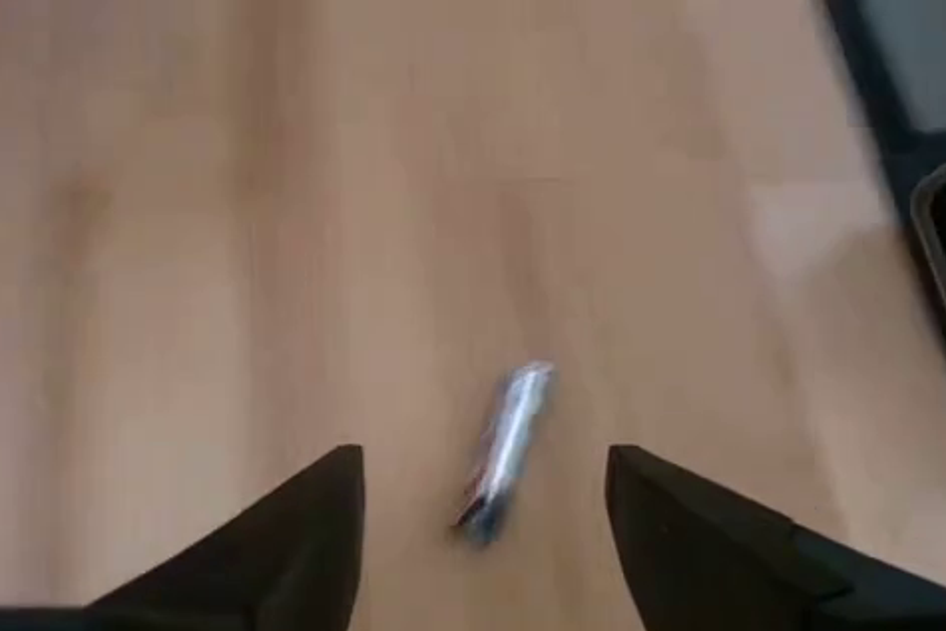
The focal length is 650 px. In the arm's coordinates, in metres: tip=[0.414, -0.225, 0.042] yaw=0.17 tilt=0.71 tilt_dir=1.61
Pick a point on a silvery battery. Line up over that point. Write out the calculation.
Silvery battery: pixel (522, 397)
Spot straight below the gripper: (467, 504)
Offset right in the image ≈ 0.012 m
Offset up in the image ≈ 0.023 m
Image right, in the arm's axes = (cos(yaw), sin(yaw)) = (cos(0.17), sin(0.17)) = (0.986, 0.169)
Image up, in the arm's axes = (-sin(yaw), cos(yaw)) = (-0.169, 0.986)
Move = offset right × image right + offset up × image up = 0.012 × (0.986, 0.169) + 0.023 × (-0.169, 0.986) = (0.008, 0.025) m
New position = tip + move = (0.414, -0.225) + (0.008, 0.025) = (0.422, -0.200) m
Distance to move = √(0.008² + 0.025²) = 0.026 m
Already lined up (within 0.02 m)? 0.026 ≥ 0.02, so no
